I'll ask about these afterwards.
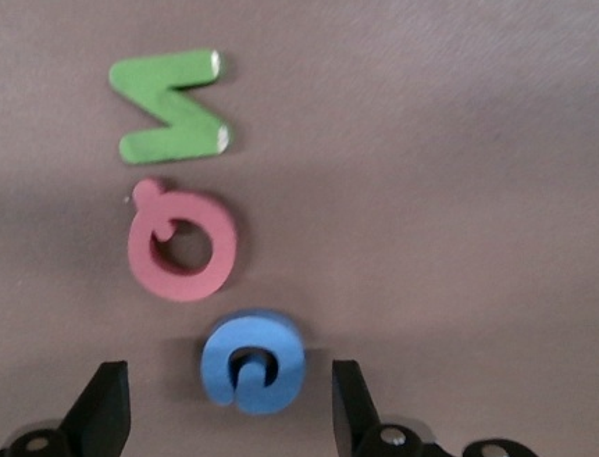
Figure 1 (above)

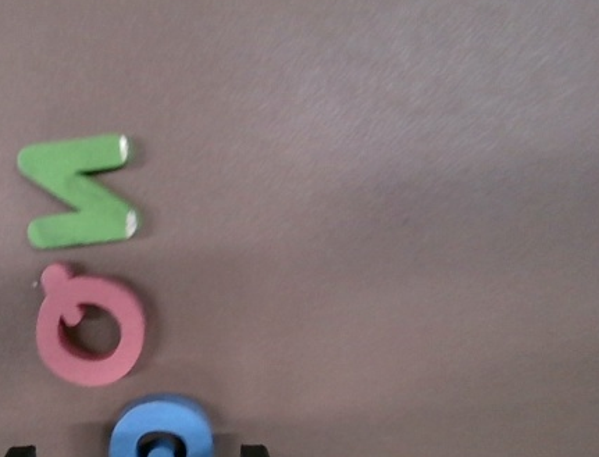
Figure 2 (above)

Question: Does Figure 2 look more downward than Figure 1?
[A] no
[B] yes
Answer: [A] no

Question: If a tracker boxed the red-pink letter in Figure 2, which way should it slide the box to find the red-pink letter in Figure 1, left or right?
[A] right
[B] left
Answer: [A] right

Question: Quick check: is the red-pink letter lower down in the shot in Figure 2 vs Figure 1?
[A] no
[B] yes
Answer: [B] yes

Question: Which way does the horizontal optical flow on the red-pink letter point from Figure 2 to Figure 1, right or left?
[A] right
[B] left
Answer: [A] right

